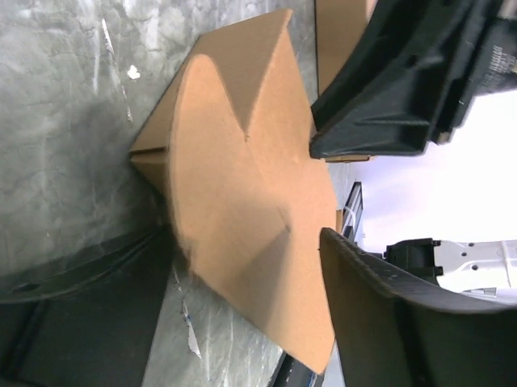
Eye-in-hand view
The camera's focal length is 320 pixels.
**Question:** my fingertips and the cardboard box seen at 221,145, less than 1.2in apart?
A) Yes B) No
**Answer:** B)

